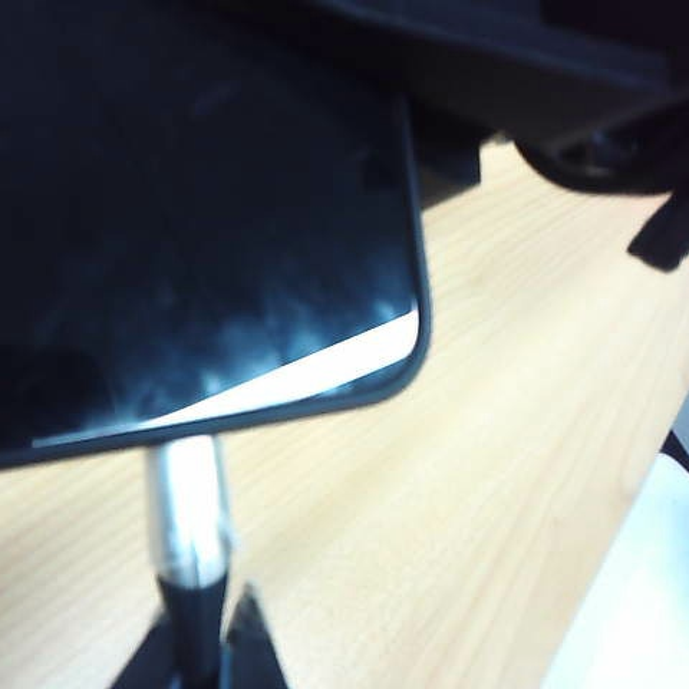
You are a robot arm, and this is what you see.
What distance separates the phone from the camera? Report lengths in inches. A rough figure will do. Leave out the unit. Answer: 3
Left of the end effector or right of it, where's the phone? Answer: left
